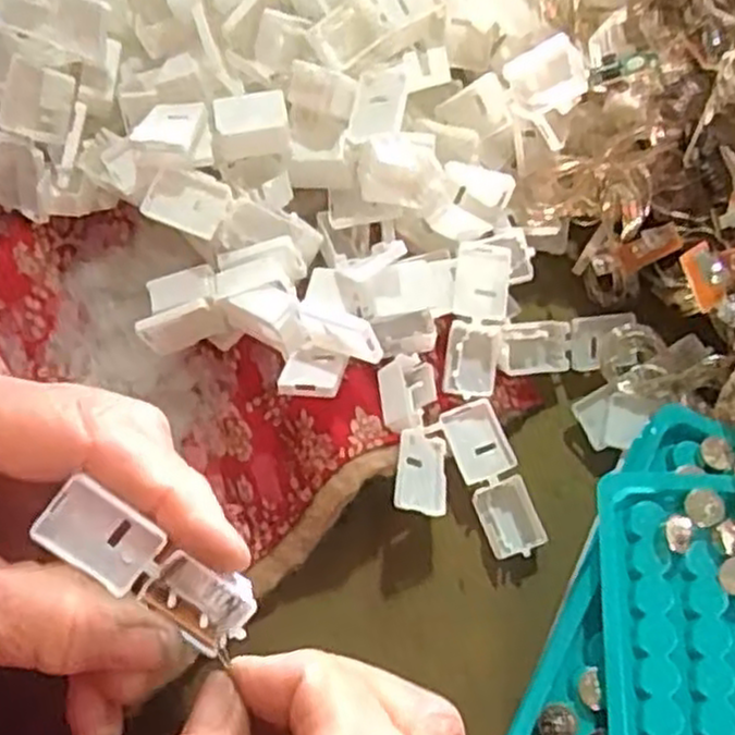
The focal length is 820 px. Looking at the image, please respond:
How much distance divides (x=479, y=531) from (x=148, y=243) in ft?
0.546

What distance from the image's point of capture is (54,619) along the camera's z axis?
0.187 m

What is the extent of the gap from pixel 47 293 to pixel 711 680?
264 millimetres

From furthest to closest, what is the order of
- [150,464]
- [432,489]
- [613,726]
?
1. [432,489]
2. [613,726]
3. [150,464]

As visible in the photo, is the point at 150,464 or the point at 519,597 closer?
the point at 150,464

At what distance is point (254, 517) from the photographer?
28.0 cm

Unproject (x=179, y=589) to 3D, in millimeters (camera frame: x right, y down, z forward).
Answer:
(-48, 57, 206)

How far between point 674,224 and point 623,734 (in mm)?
172

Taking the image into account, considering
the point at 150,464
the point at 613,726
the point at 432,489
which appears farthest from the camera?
the point at 432,489

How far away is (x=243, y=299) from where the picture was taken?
0.276 metres

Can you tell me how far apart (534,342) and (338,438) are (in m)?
0.088

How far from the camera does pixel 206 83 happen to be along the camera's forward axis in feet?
0.965

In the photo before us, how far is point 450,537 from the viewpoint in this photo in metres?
0.290

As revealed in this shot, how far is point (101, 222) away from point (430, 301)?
136 mm

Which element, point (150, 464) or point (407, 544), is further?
point (407, 544)

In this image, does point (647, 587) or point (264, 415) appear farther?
point (264, 415)

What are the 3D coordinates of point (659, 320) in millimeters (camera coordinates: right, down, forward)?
(112, -18, 317)

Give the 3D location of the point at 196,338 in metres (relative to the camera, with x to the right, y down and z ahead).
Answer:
(-0.061, -0.010, 0.297)

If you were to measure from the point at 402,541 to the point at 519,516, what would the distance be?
4.3 centimetres

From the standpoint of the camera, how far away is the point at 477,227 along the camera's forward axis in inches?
11.93

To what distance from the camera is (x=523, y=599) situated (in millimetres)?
280

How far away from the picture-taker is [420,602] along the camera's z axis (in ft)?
0.920

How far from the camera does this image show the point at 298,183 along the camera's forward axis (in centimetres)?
30.5
